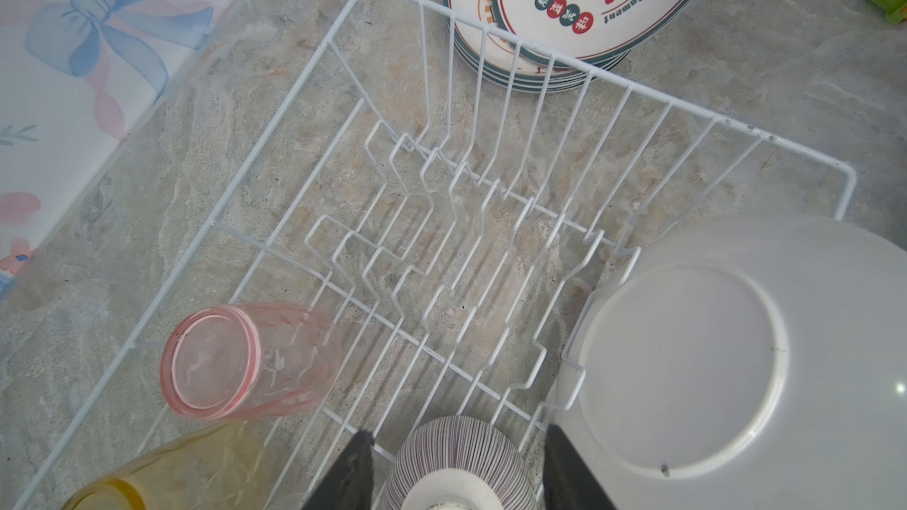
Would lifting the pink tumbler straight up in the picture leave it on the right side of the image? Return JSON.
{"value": "no"}

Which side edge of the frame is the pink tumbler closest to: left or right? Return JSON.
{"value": "left"}

